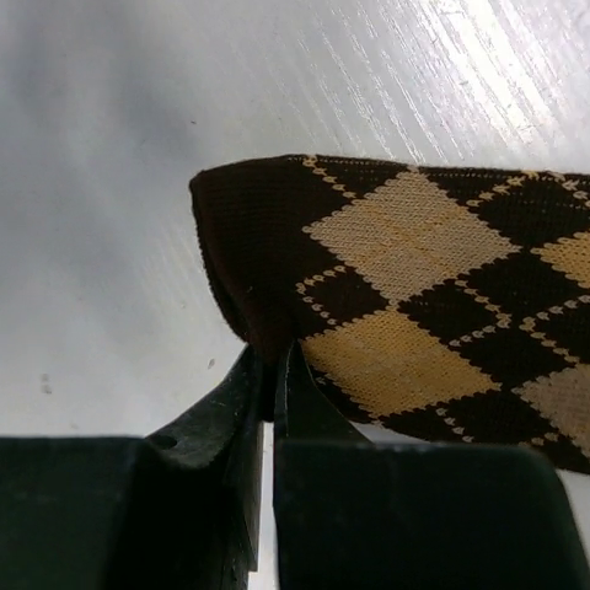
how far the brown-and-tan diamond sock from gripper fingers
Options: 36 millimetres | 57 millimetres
57 millimetres
